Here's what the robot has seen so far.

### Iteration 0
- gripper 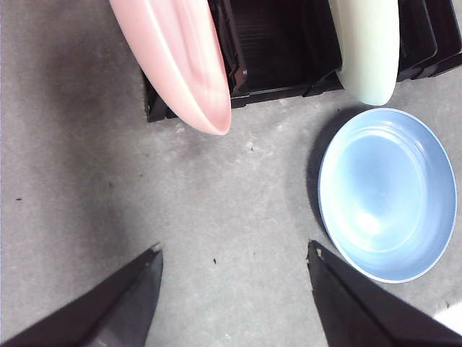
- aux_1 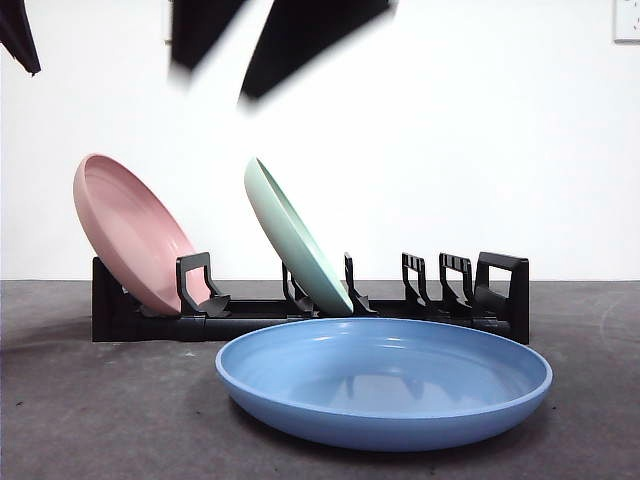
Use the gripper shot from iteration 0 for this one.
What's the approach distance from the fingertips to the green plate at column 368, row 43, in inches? 5.9 inches
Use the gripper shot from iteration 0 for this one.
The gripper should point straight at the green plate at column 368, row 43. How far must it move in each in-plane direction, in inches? right: 3.7 inches, then up: 3.0 inches

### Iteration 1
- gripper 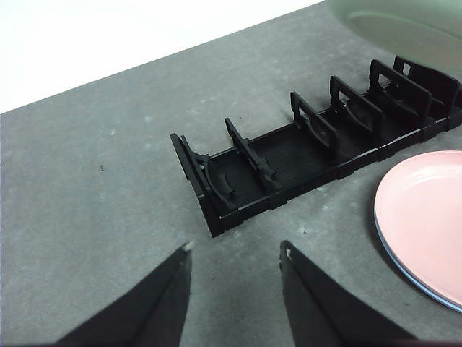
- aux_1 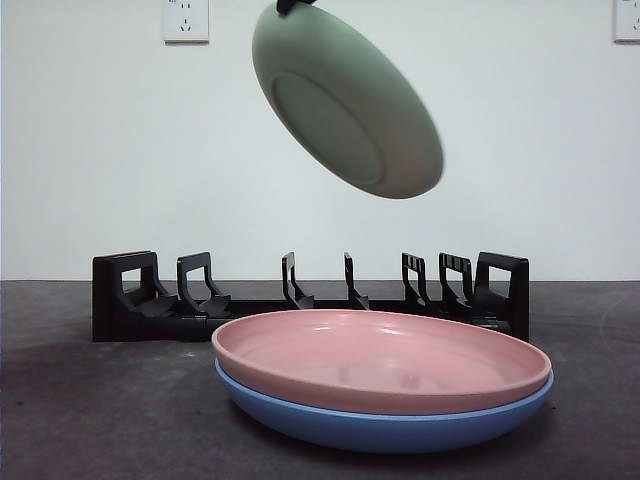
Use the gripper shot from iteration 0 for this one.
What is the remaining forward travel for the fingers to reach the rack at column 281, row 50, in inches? 11.5 inches
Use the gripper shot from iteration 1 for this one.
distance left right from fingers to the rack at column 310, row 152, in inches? right: 4.0 inches
